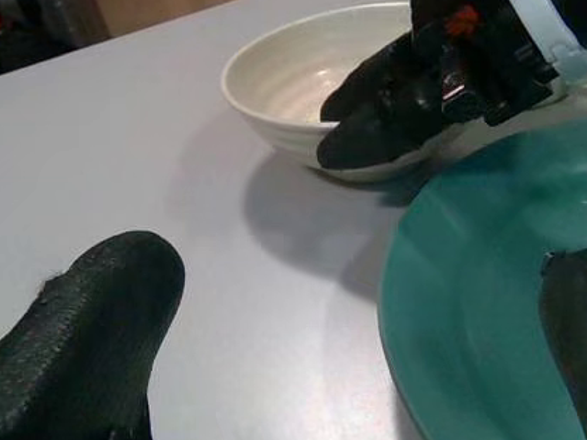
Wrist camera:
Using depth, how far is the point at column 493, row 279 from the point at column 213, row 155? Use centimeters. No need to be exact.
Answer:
20cm
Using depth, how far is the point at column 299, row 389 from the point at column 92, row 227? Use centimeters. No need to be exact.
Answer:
17cm
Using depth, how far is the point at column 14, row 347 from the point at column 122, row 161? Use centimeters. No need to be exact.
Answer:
33cm
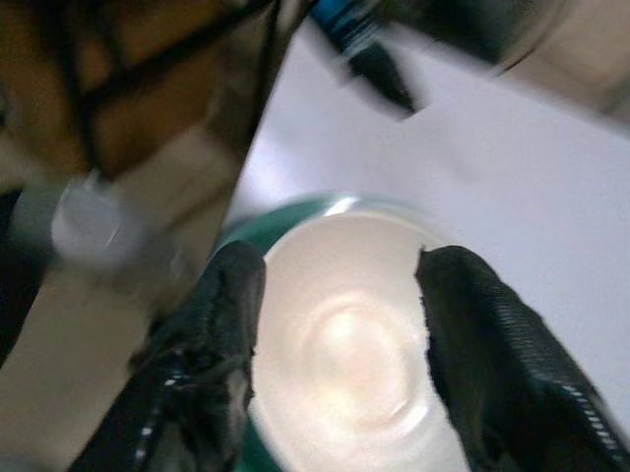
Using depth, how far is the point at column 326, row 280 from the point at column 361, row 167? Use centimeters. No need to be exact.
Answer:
15cm
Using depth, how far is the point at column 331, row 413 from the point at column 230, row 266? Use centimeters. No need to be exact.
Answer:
16cm
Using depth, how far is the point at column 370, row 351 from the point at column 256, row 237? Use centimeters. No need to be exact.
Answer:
10cm
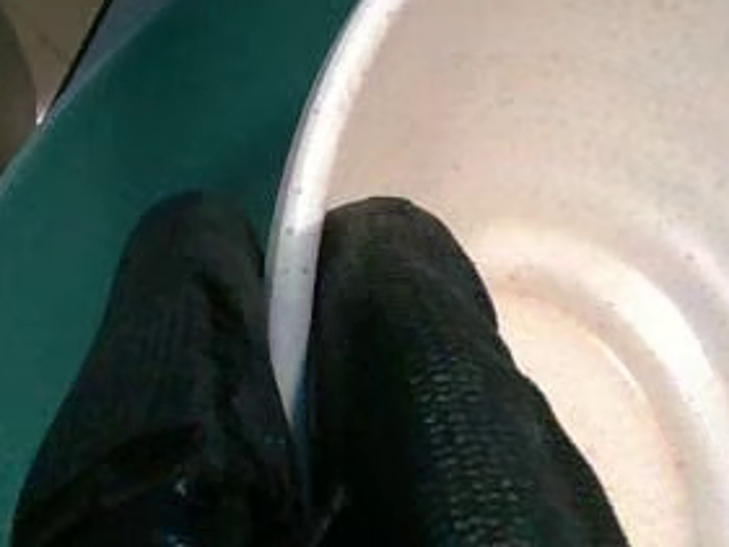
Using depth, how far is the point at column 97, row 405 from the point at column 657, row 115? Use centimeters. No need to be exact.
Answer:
12cm
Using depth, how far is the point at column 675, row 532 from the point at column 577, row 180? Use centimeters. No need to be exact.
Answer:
6cm
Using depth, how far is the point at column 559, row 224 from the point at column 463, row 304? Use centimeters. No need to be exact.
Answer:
9cm
